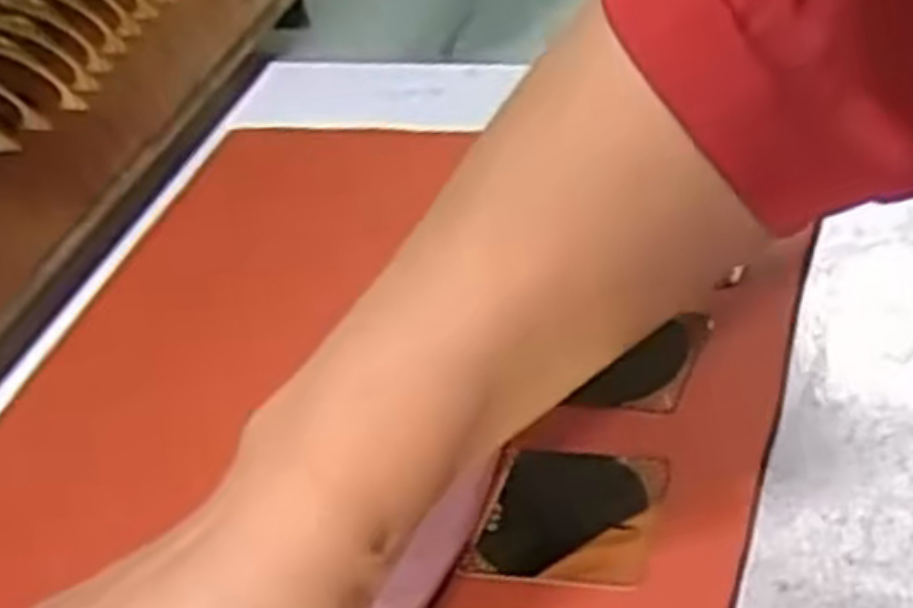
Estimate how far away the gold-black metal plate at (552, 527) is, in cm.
36.4
